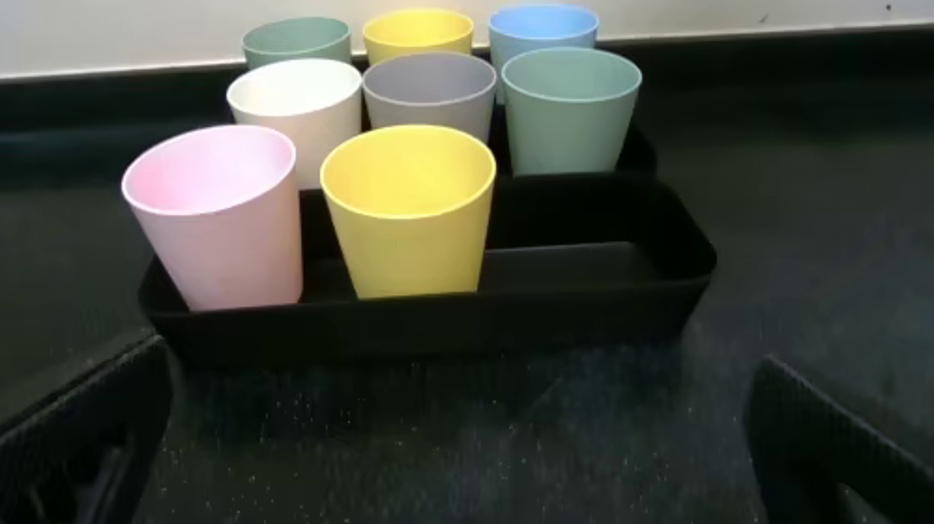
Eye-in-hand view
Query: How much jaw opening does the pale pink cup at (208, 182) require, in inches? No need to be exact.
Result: 3 in
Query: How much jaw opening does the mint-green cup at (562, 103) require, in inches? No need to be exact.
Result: 3 in
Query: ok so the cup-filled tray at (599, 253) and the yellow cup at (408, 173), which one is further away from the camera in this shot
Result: the cup-filled tray
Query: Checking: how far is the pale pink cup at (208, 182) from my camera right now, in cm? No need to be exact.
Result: 30 cm
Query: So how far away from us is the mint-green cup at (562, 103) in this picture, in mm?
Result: 313 mm
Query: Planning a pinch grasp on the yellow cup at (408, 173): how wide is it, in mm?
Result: 66 mm
